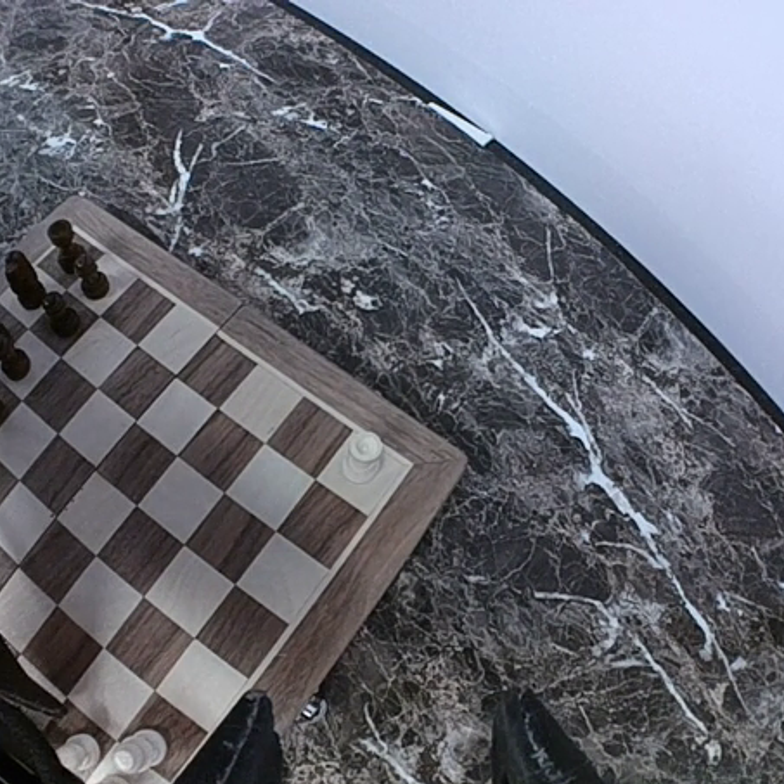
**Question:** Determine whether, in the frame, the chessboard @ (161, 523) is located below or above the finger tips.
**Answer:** Above.

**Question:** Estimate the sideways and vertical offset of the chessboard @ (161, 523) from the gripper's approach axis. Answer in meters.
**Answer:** Left 0.10 m and down 0.07 m.

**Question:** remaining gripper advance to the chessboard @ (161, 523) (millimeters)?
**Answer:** Around 148 mm.

